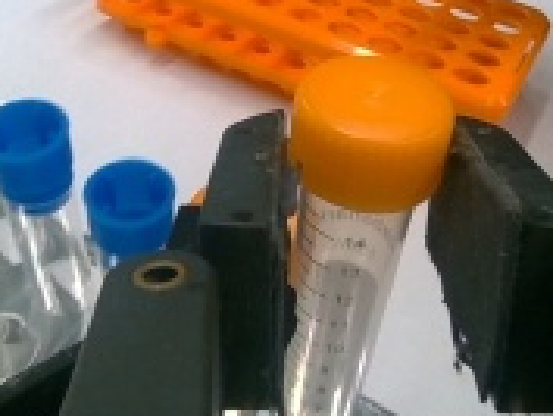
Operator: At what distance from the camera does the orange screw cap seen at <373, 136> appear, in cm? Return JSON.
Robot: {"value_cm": 8.6}
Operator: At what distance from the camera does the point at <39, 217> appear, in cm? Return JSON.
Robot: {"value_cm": 14.0}
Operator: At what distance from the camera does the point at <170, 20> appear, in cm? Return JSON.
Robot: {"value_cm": 37.7}
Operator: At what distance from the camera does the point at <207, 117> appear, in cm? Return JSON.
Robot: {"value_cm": 35.0}
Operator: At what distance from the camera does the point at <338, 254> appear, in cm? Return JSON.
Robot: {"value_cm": 9.7}
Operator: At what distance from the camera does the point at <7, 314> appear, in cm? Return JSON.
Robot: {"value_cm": 16.1}
